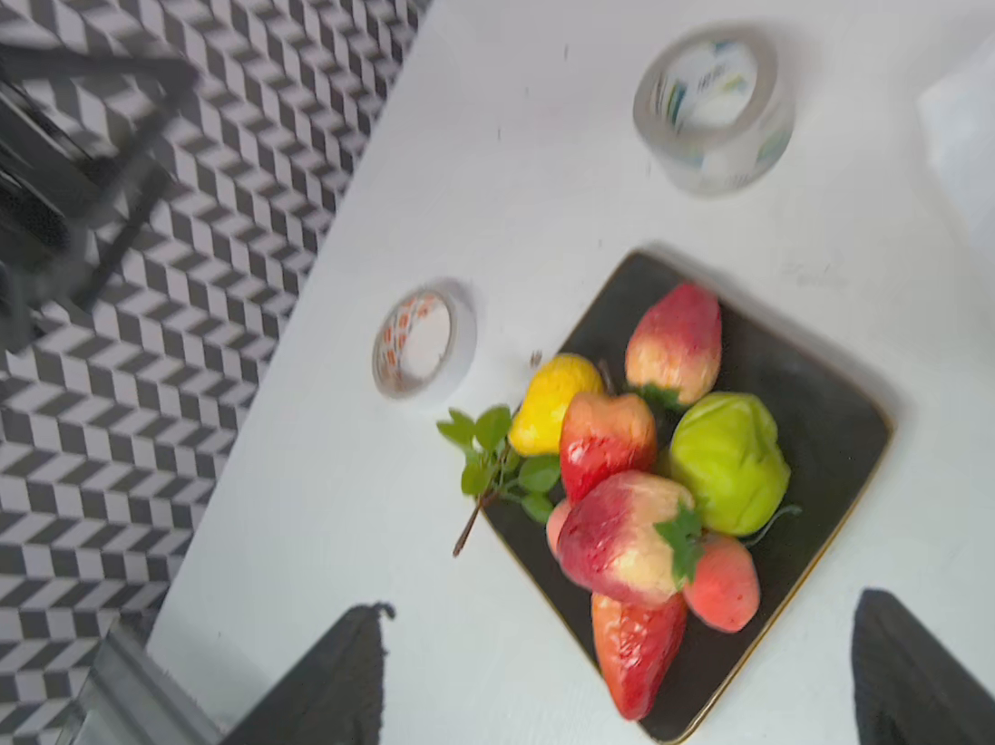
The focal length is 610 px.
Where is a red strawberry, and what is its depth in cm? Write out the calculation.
Location: (639, 633)
Edges: (597, 656), (672, 659)
Size in the image = sqrt((672 - 597)**2 + (659 - 656)**2) = 75 px
Actual size ~ 3.8 cm
Distance from the camera = focal length * actual size / size in the image = 610 * 3.8 / 75 = 30.9 cm
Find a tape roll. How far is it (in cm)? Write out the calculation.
Location: (730, 130)
Edges: (674, 43), (761, 173)
Size in the image = sqrt((761 - 674)**2 + (173 - 43)**2) = 156 px
Actual size ~ 10.6 cm
Distance from the camera = focal length * actual size / size in the image = 610 * 10.6 / 156 = 41.4 cm
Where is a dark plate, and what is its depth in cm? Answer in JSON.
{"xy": [834, 432], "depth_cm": 32.4}
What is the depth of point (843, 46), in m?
0.420
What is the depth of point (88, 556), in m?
0.551
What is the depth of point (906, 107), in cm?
38.1
